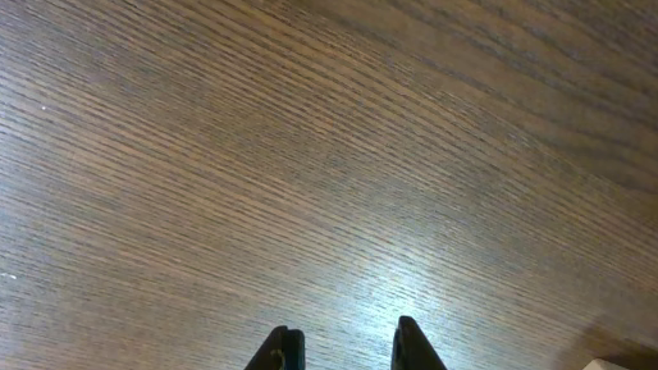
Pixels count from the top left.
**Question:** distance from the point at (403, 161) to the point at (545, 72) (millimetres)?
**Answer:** 53 mm.

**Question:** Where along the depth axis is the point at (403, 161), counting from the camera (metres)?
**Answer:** 0.14 m.

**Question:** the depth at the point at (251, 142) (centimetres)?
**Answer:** 13 cm.

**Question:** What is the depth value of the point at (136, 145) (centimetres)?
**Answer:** 13 cm.

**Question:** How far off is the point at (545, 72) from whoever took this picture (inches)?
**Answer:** 5 in.

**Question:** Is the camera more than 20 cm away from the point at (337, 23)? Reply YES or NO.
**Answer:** NO.

